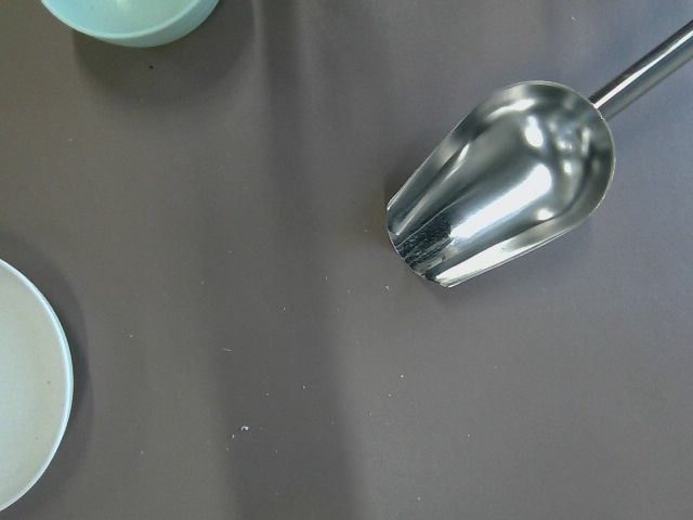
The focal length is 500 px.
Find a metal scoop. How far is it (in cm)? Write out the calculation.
Pixel: (502, 178)
Endpoints: (506, 87), (597, 204)
Size in the image = sqrt((597 - 506)^2 + (204 - 87)^2) = 148 px
Actual size: about 9.2 cm
Distance = focal length * actual size / size in the image = 500 * 9.2 / 148 = 31.1 cm
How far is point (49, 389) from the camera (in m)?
0.37
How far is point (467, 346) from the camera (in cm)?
35.1
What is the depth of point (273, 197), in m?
0.36
